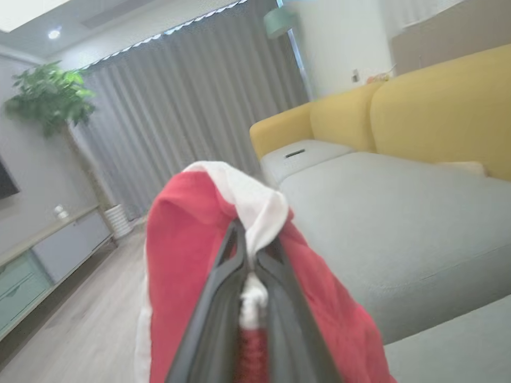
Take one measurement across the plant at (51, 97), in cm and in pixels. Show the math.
Actual span ≈ 75.8 cm
Edges: (10, 113), (83, 85)
Span in pixels = sqrt((83 - 10)^2 + (113 - 85)^2) = 78 px
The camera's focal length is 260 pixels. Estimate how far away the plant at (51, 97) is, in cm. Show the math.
Distance from the camera = focal length * actual span / span in pixels = 260 * 75.8 / 78 = 252.7 cm
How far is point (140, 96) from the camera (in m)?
3.446
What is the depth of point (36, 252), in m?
1.804
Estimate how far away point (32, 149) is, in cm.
257.8
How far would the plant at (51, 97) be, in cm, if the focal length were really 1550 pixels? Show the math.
Distance from the camera = focal length * actual span / span in pixels = 1550 * 75.8 / 78 = 1506.3 cm
